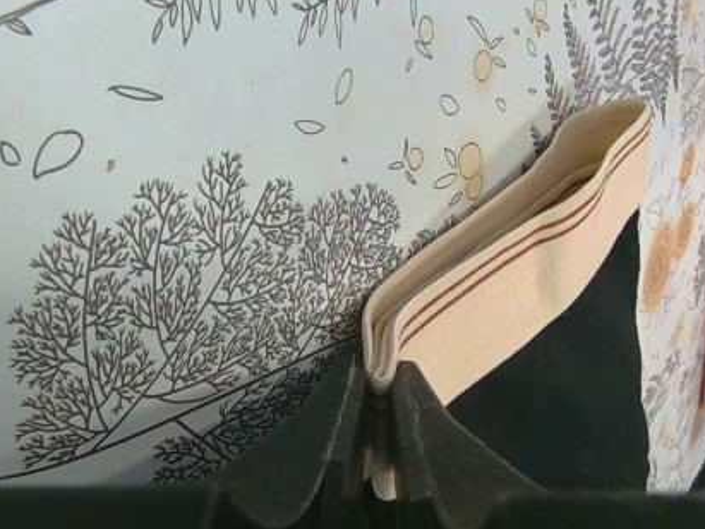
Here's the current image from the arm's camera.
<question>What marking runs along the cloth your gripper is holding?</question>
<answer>two thin brown stripes</answer>
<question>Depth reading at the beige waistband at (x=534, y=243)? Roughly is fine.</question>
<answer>Depth: 0.19 metres.</answer>
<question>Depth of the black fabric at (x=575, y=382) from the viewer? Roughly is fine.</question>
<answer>It's 0.24 metres away.</answer>
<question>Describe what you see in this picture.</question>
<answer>Dark gripper fingers pinch the folded beige edge of a beige and black cloth above a pale surface printed with plants, leaves and small round shapes.</answer>
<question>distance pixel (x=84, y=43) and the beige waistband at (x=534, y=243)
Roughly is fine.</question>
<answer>It's about 0.13 metres.</answer>
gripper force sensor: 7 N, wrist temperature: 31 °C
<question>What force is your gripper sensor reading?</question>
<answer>7 N</answer>
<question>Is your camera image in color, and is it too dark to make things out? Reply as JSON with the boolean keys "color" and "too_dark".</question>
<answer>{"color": true, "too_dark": false}</answer>
